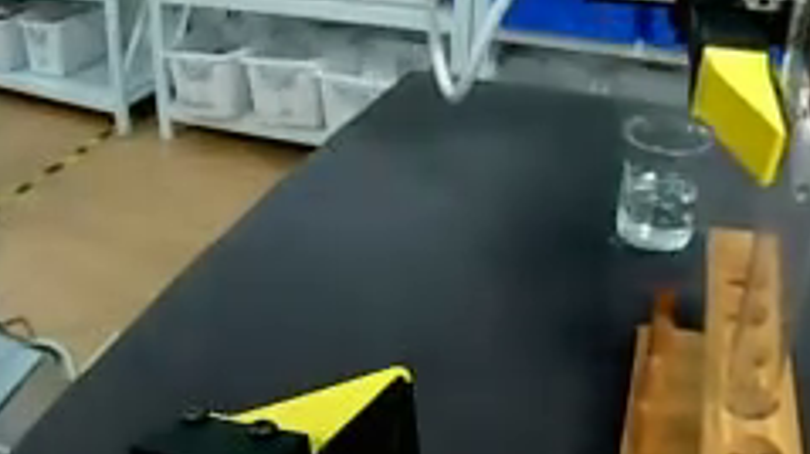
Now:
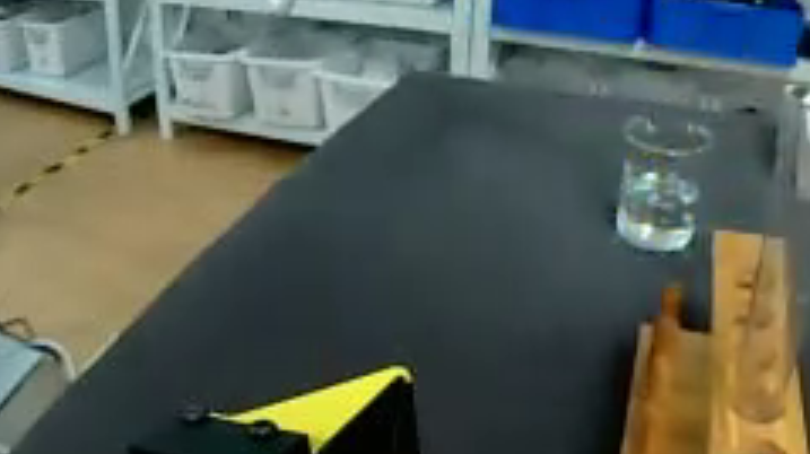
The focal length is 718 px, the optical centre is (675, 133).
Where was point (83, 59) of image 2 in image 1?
[82, 59]
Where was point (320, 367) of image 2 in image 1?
[320, 367]
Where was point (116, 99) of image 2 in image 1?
[116, 99]
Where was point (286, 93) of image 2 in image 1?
[286, 93]
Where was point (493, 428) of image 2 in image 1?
[492, 427]
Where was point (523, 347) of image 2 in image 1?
[522, 346]
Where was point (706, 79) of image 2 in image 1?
hidden
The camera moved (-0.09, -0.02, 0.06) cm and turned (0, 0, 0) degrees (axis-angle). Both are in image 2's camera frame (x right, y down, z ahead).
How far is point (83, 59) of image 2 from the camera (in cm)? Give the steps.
Match in image 1: (82, 59)
Lens distortion: too large to triangulate
Estimated depth ≈ 216.4 cm
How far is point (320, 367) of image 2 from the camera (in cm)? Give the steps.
Match in image 1: (320, 367)
Lens distortion: too large to triangulate
Estimated depth ≈ 34.4 cm
